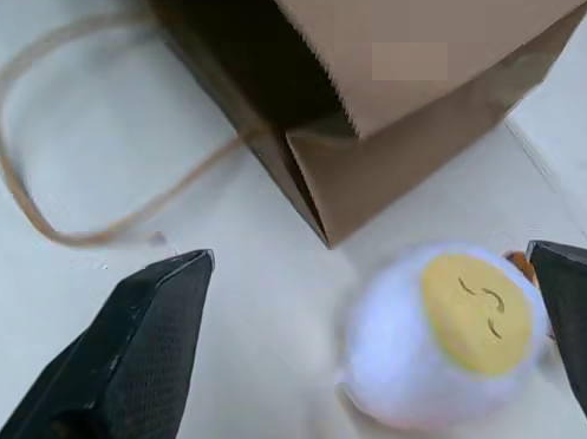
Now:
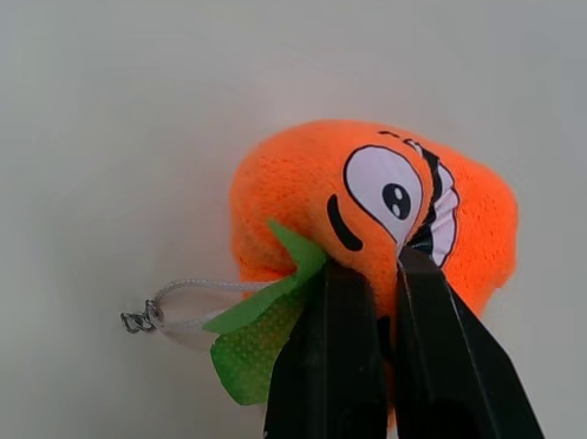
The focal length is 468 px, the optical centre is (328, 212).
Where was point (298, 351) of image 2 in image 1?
on the gripper
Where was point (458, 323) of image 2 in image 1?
on the gripper
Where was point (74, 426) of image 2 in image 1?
out of view
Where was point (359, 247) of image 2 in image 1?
out of view
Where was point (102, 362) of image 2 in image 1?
out of view
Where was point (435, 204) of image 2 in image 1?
out of view
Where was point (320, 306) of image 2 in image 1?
on the gripper
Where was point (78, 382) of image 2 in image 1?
out of view
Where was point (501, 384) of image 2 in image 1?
on the gripper
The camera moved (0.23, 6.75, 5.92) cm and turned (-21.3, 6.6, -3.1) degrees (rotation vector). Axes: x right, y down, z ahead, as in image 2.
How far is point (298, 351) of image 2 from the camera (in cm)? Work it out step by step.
Same point in image 1: it moves with the camera, so can't triangulate
Estimated depth ≈ 6.8 cm
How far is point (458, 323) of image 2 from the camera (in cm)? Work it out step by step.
Same point in image 1: it moves with the camera, so can't triangulate
Estimated depth ≈ 6.9 cm
